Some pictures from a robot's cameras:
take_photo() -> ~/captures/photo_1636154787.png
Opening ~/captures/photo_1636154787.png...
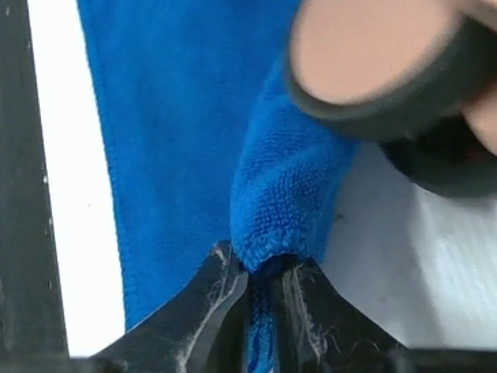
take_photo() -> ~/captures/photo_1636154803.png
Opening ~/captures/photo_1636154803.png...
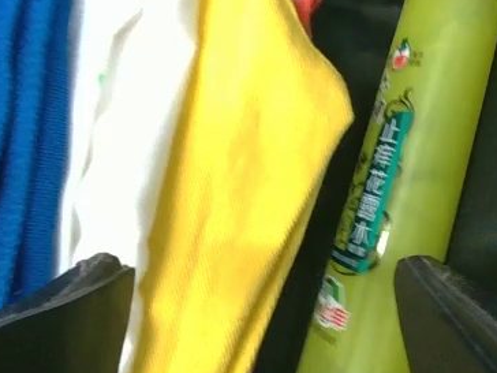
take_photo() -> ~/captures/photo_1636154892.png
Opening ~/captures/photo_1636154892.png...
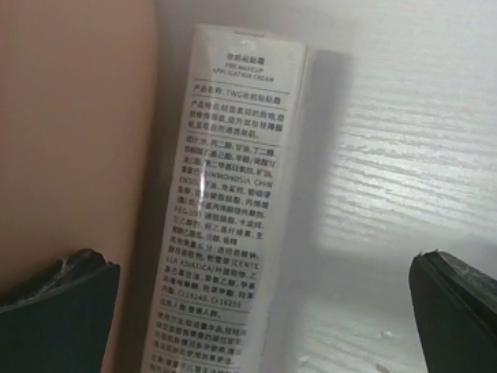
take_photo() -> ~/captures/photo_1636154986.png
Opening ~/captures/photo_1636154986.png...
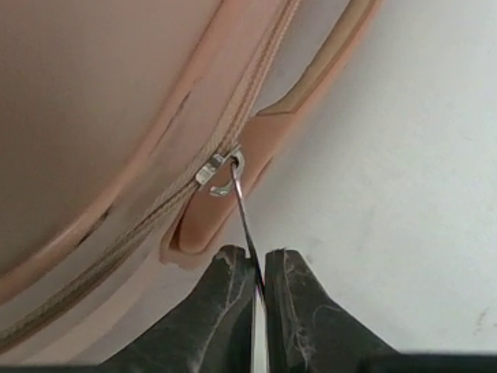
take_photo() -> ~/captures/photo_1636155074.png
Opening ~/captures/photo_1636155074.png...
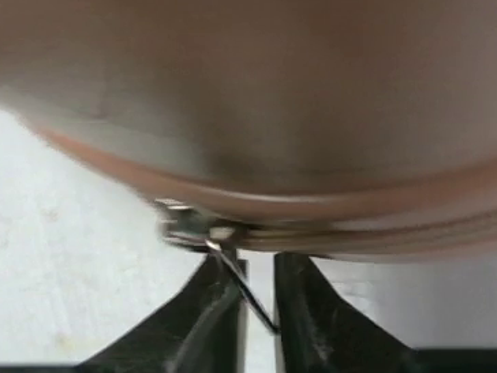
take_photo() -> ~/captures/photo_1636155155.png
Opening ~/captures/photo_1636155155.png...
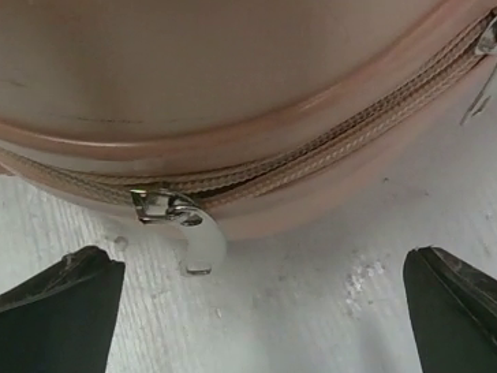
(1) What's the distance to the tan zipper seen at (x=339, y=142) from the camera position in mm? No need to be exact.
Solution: 130 mm
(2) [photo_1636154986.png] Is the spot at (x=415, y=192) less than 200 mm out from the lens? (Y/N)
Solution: N
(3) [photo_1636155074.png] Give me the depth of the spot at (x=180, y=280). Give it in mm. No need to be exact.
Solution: 235 mm
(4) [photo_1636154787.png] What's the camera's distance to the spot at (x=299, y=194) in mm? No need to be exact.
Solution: 143 mm
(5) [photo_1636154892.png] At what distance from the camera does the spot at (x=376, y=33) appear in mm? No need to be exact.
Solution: 180 mm
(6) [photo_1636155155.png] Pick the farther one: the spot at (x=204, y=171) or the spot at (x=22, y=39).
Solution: The spot at (x=204, y=171)
